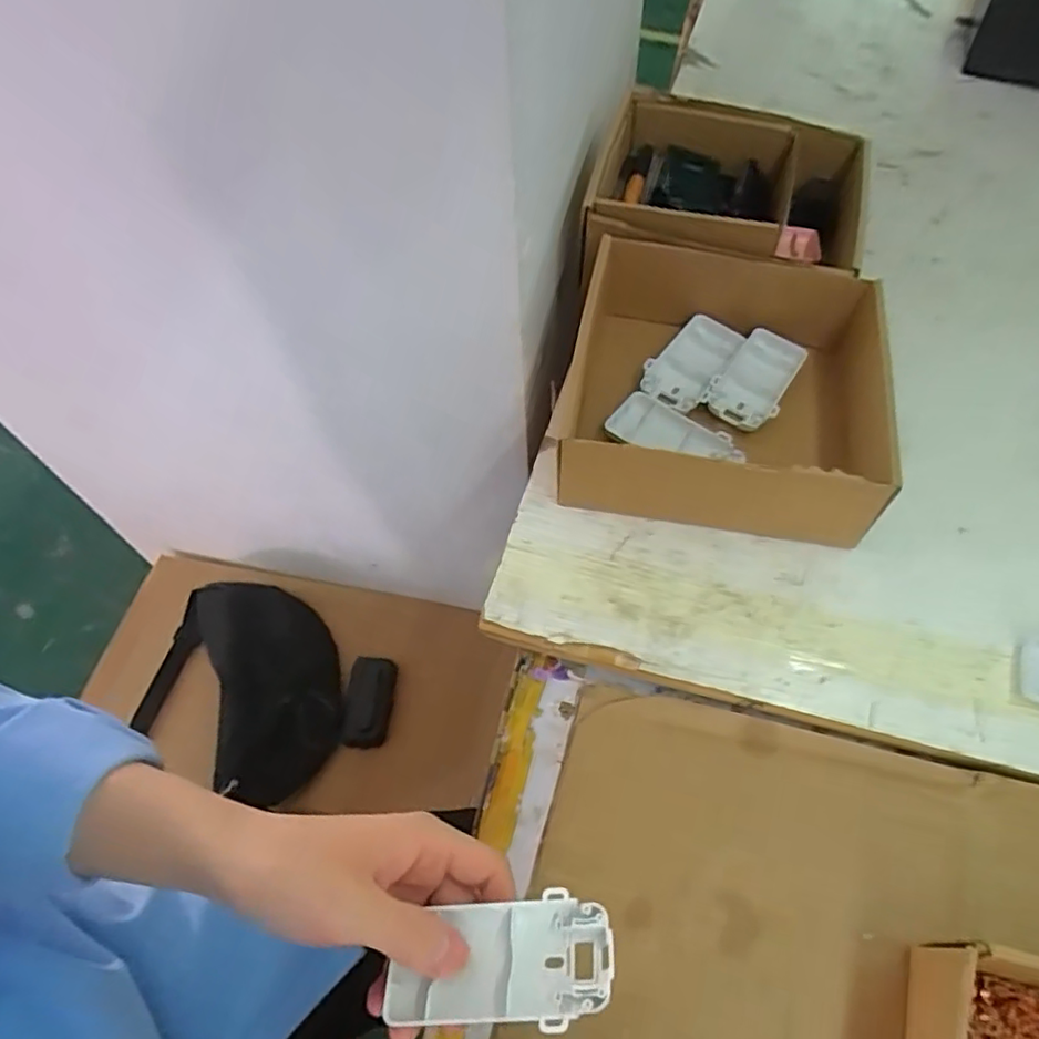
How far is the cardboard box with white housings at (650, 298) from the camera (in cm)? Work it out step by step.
Edge pixels: (550, 420), (900, 472)
Real span ≈ 25.0 cm
Span in the image = sqrt((900 - 550)^2 + (472 - 420)^2) = 354 px
Focal length ≈ 680 px
Depth = focal length * real span / span in the image = 680 * 25.0 / 354 = 48.0 cm
